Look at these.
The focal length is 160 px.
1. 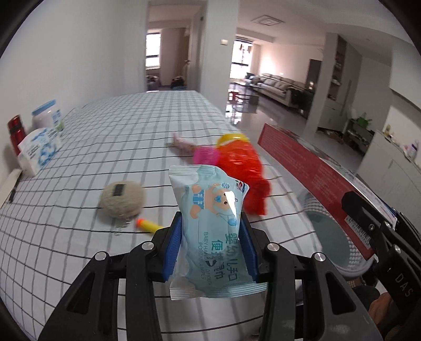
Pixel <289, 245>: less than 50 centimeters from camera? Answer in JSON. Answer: {"result": true}
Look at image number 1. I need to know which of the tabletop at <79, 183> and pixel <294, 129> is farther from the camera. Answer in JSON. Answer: {"result": "pixel <294, 129>"}
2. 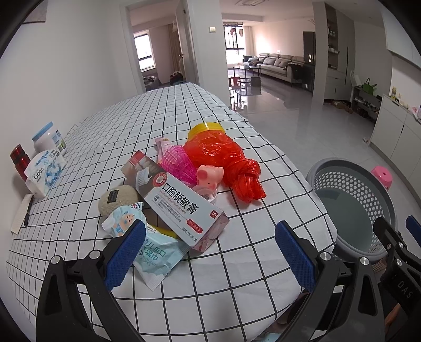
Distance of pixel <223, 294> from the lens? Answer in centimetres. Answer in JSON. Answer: {"result_cm": 14.0}
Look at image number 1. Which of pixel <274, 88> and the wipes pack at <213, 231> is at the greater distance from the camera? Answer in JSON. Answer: {"result": "pixel <274, 88>"}
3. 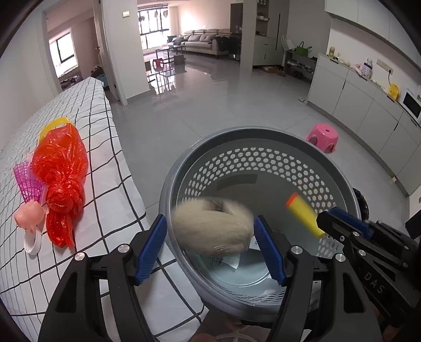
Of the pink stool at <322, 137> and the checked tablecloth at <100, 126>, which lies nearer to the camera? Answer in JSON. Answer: {"result": "checked tablecloth"}
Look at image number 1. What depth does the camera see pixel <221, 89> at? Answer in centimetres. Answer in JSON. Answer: {"result_cm": 208.8}
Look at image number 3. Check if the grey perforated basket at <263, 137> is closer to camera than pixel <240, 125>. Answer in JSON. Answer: {"result": true}
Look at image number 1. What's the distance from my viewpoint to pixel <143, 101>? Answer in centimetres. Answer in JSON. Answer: {"result_cm": 74.3}
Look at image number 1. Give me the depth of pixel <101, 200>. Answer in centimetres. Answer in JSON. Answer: {"result_cm": 20.2}
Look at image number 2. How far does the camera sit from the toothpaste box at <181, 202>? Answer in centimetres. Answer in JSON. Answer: {"result_cm": 18.9}
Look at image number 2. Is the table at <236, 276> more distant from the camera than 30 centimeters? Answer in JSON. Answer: {"result": false}
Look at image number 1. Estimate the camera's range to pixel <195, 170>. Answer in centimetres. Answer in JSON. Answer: {"result_cm": 13.6}
